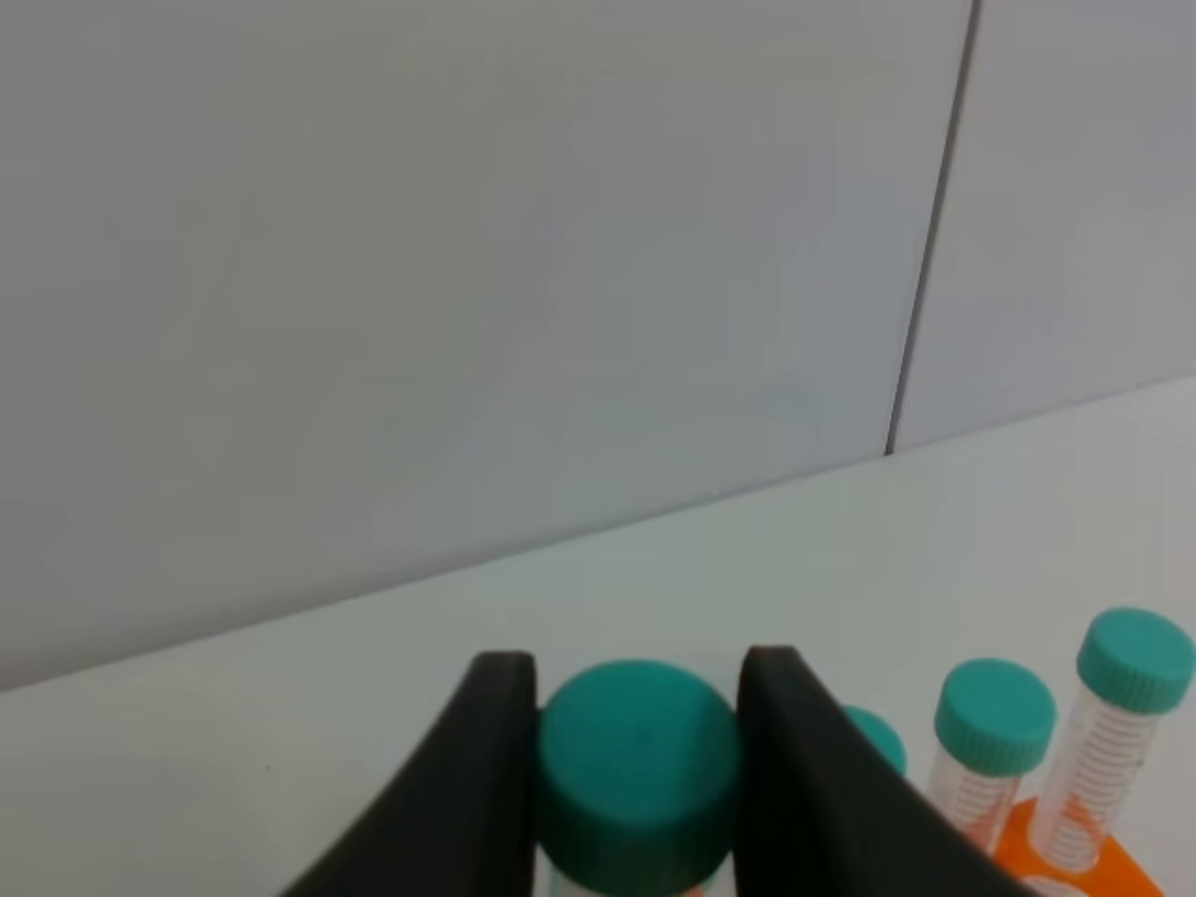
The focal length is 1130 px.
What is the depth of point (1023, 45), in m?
0.391
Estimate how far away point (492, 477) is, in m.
0.394
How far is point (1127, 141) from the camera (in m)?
0.439
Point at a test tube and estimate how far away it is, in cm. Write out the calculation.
Location: (636, 787)
Endpoints: (539, 778), (739, 778)
Size in pixels = 739 - 539 = 200 px
Actual size ~ 1.8 cm
Depth = focal length * actual size / size in pixels = 1130 * 1.8 / 200 = 10.2 cm
